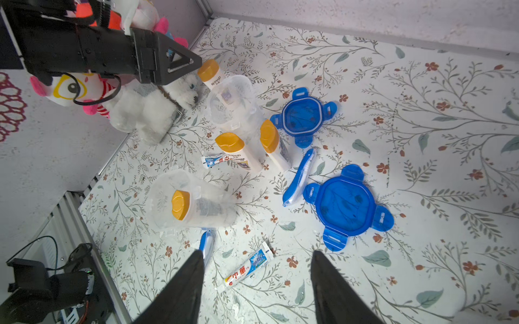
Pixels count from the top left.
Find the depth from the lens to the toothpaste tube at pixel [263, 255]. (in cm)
Approximately 30.7 centimetres.

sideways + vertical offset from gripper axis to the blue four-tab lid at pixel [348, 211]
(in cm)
14.2 centimetres right and 10.9 centimetres down.

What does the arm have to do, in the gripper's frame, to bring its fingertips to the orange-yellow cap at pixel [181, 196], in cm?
10.4 centimetres left, 6.3 centimetres down and 13.3 centimetres forward.

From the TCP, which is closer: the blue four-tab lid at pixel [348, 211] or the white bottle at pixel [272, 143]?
The white bottle.

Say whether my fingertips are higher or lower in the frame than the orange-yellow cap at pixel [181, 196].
Lower.

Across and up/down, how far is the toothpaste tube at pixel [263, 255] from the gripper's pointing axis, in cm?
0.9 centimetres right and 18.6 centimetres down.

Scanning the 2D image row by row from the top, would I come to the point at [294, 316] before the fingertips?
No.

